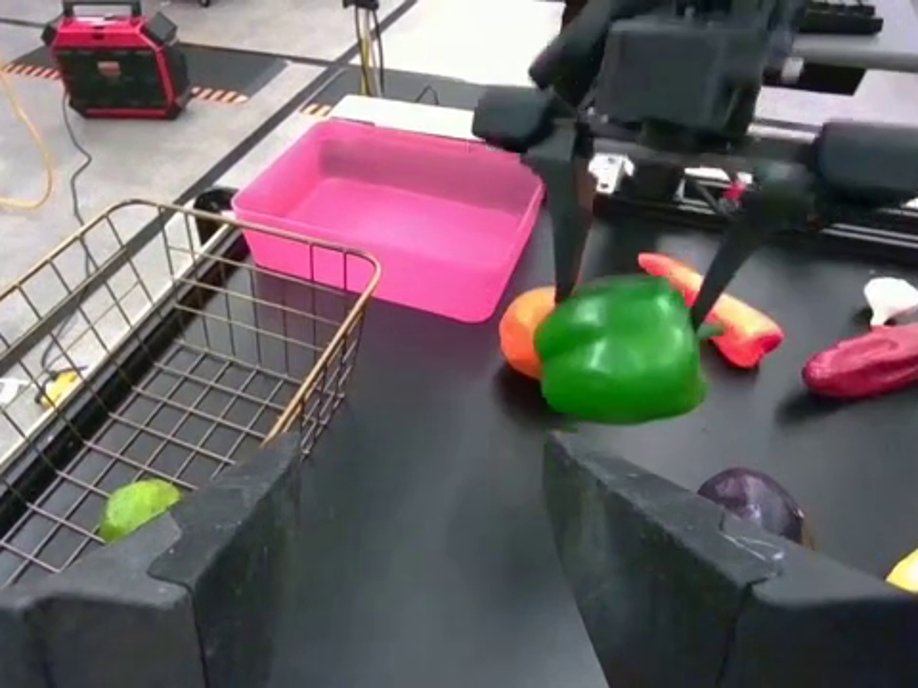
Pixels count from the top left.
### Would a 20 centimetres slot accommodate the green pepper @ <616, 341> widthwise? Answer in JSON.
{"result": true}

### How far apart are the green lime @ <144, 497> and the pink bin @ <425, 199> in real space, point to point in centimeters? A rough figure will do. Answer in JSON.
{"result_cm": 43}

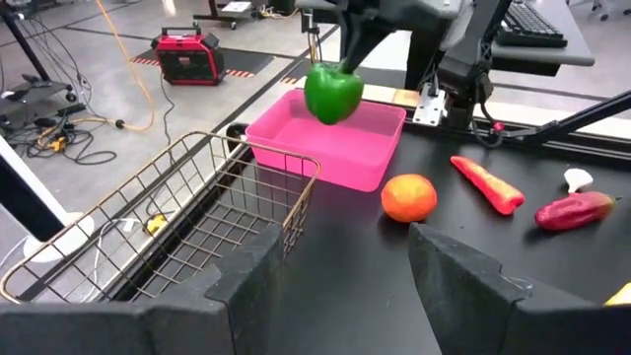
### How far apart are the pink bin @ <351, 146> and the red pepper @ <503, 195> in real space, point to point in centimeters? A rough figure will do. Answer in JSON.
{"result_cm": 28}

